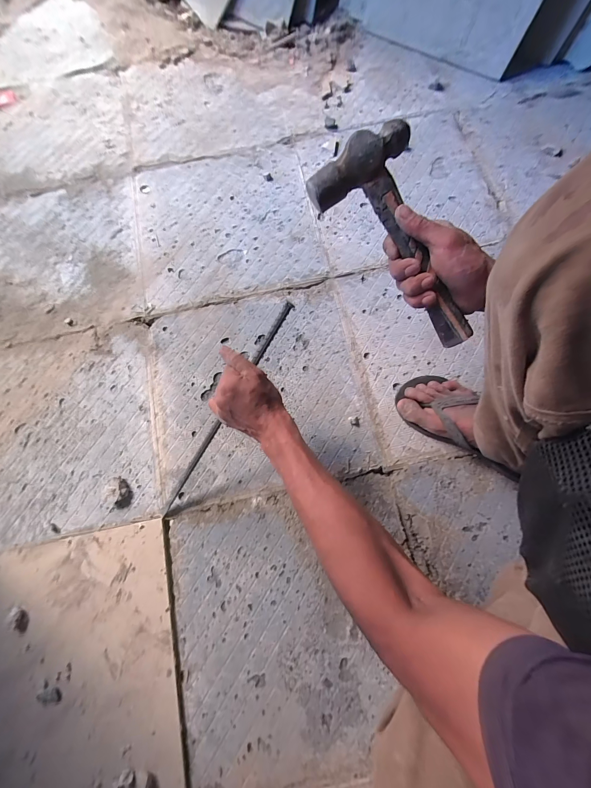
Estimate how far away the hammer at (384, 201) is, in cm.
35.1
